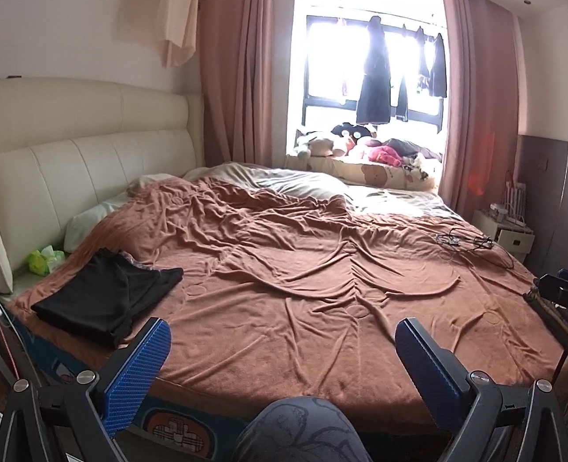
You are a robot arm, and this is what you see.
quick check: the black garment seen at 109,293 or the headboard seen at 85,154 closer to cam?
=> The black garment.
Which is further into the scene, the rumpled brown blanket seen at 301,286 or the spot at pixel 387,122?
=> I think the spot at pixel 387,122.
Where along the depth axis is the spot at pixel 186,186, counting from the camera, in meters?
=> 1.073 meters.
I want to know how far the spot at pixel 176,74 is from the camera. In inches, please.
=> It's roughly 62.5 inches from the lens.
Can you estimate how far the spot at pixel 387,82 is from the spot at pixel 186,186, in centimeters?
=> About 208.3 centimeters, straight-line.
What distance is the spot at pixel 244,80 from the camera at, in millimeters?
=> 1784 millimeters, roughly.
